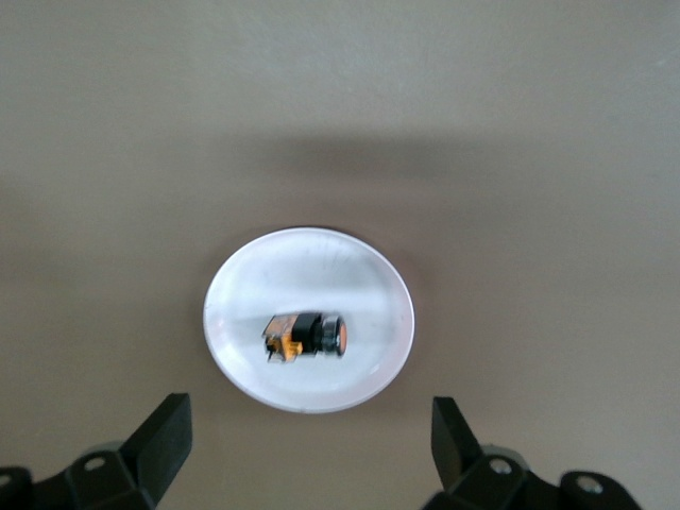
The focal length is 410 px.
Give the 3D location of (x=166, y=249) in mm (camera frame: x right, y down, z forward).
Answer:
(-155, -7, 360)

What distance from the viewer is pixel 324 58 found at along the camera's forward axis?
0.304m

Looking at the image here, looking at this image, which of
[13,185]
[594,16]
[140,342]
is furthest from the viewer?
[140,342]

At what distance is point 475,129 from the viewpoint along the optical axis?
1.052ft

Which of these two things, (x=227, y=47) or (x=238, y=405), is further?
(x=238, y=405)

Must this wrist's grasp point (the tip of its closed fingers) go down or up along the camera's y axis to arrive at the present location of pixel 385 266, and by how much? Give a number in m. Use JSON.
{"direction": "up", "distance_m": 0.052}

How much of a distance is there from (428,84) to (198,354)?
31.7 centimetres

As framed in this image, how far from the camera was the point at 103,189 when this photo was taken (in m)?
0.342

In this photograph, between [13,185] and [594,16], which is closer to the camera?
[594,16]

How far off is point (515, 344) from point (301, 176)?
0.253 meters

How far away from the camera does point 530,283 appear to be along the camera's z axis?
366 mm

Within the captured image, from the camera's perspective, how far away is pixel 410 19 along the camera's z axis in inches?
11.59

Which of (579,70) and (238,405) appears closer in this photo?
(579,70)

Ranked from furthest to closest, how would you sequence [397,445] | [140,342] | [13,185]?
[397,445], [140,342], [13,185]

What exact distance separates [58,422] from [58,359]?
8.1 centimetres

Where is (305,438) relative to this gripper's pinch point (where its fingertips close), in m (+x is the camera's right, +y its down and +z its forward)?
(-0.028, 0.132, 0.269)

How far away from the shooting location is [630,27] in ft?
0.965

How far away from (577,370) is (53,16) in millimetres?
534

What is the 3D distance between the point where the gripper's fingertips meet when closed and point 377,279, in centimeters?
20.6

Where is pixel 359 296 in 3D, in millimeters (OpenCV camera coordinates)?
(15, 36, 370)

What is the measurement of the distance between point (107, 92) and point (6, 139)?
0.095 m

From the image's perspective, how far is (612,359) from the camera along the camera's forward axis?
0.394 meters

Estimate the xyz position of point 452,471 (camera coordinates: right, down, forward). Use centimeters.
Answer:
(3.3, 6.4, 12.2)

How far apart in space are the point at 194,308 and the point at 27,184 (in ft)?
0.564

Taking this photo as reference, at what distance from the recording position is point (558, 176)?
333 mm

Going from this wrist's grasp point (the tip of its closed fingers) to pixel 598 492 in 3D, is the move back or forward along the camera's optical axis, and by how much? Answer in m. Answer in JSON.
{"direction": "back", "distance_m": 0.071}

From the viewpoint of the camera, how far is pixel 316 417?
42.3 centimetres
